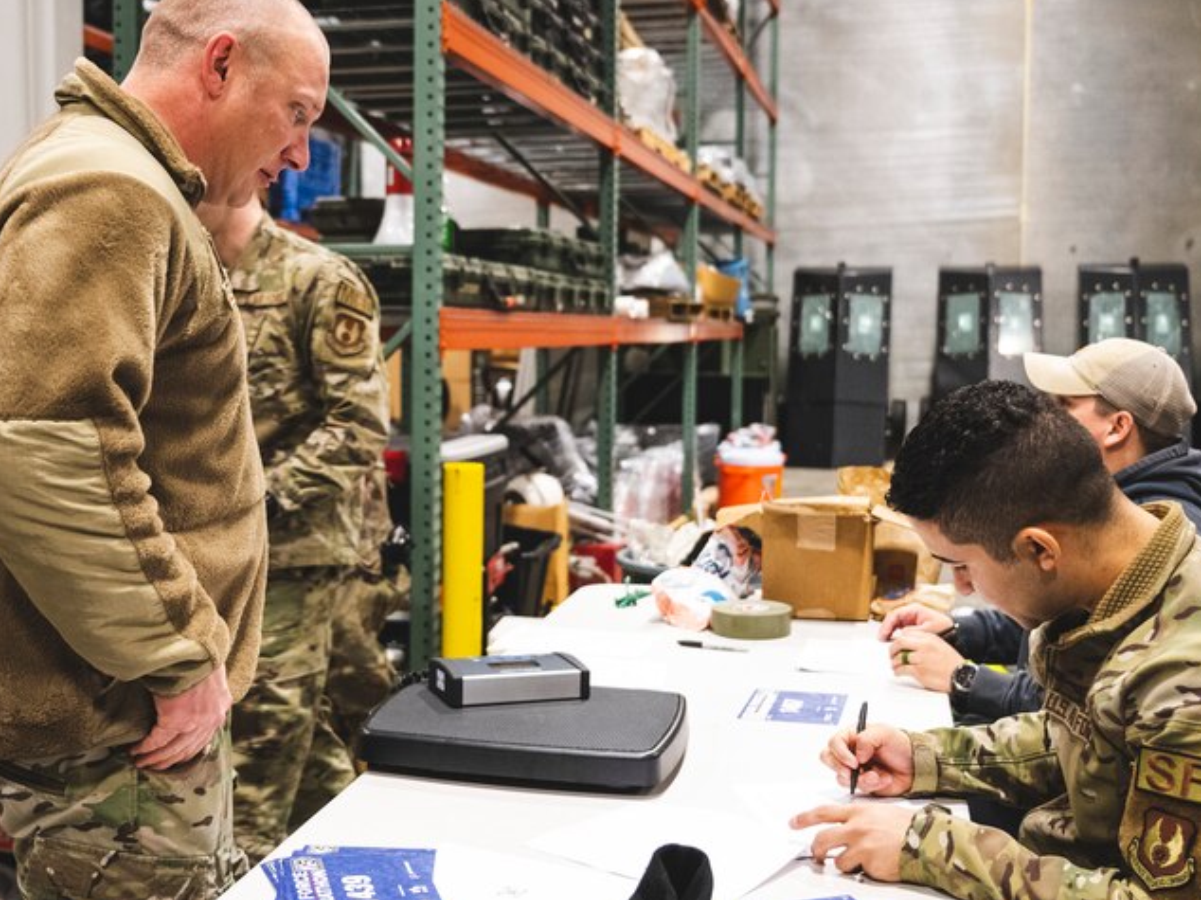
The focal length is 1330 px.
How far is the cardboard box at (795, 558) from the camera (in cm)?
304.1
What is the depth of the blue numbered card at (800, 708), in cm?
227.1
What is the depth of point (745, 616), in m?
2.820
